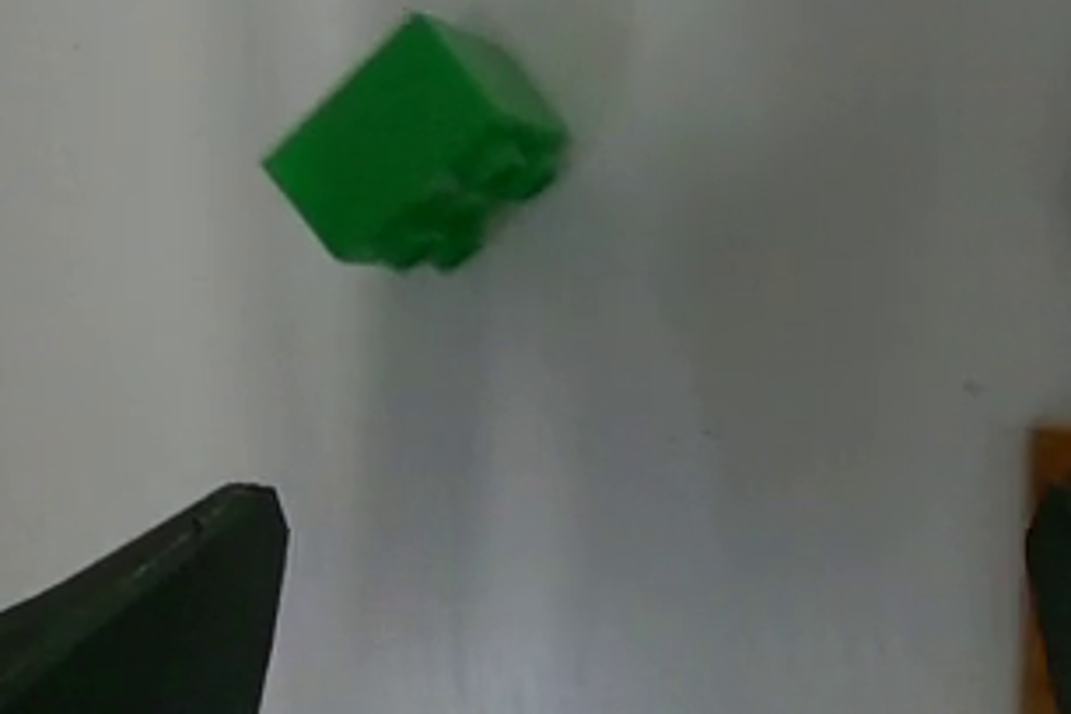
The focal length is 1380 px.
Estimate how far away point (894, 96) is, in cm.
20.0
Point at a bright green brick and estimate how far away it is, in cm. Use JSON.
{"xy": [432, 138], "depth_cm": 18.3}
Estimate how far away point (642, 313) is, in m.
0.210
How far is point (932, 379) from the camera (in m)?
0.200
